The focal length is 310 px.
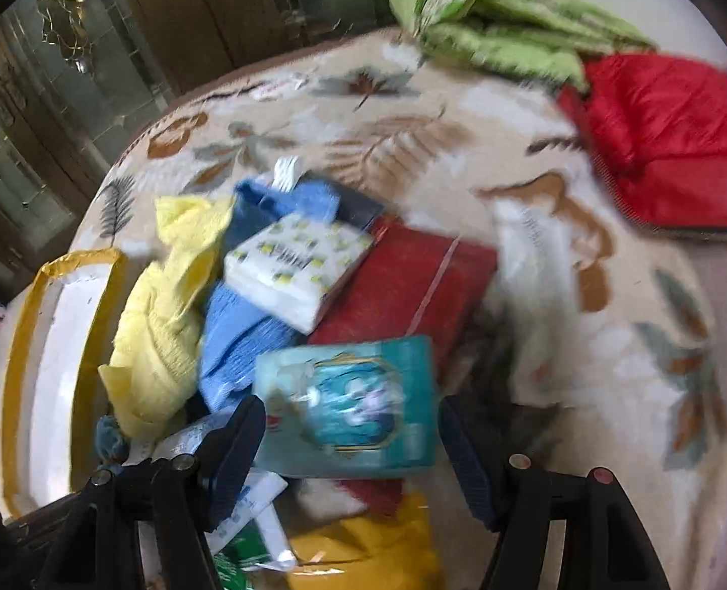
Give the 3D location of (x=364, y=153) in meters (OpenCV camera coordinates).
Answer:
(0.002, -0.130, 0.265)

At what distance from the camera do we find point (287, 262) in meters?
0.14

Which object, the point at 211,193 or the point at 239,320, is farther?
the point at 211,193

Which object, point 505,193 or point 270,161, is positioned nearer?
point 505,193

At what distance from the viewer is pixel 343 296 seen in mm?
165

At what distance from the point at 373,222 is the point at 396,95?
0.23 metres

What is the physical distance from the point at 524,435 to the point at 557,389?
1.24 inches

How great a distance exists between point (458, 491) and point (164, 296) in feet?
0.62

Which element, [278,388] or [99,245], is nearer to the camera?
[278,388]

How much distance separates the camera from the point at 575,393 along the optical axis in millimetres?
144

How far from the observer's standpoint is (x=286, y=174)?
0.20 meters

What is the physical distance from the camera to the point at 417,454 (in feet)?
0.34

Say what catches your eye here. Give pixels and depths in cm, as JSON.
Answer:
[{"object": "flat yellow packet", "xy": [370, 557], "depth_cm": 10.2}, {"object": "teal tissue pack", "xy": [350, 401], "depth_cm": 11.6}, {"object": "leaf-patterned blanket", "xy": [607, 381], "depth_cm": 14.5}]

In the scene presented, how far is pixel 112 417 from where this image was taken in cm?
14.6

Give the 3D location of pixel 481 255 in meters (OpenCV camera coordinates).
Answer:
(0.071, -0.024, 0.177)

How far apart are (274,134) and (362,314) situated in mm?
265

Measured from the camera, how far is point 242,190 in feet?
0.59

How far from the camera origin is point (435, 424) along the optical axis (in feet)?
0.36
